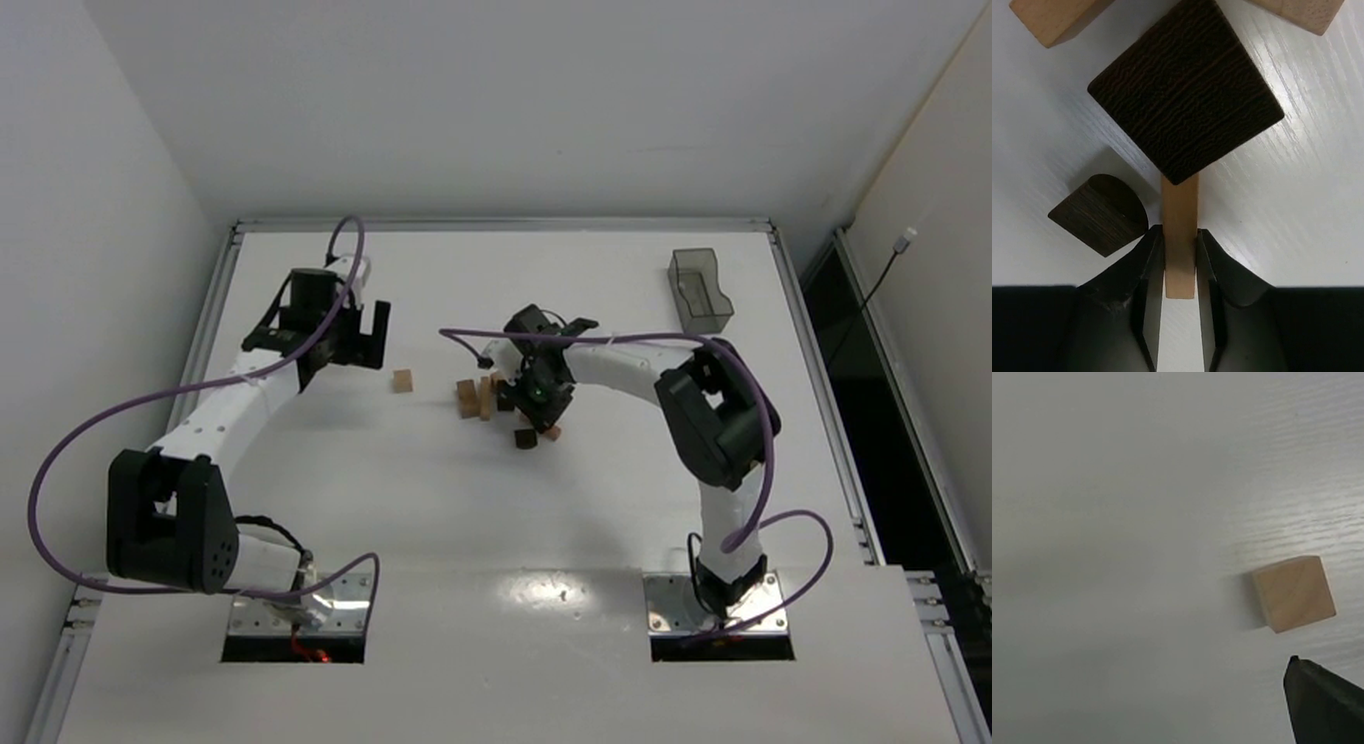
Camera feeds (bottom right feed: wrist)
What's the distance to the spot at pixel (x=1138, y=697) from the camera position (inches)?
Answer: 10.9 in.
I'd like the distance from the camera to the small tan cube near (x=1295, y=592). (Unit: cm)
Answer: 24.6 cm.
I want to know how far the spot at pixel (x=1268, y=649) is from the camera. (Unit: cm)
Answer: 27.5 cm.
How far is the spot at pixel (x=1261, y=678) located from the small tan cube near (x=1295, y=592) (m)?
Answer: 0.056 m.
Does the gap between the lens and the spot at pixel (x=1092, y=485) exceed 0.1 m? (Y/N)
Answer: Y.
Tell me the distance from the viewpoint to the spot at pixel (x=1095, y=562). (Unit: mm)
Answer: 277 mm.
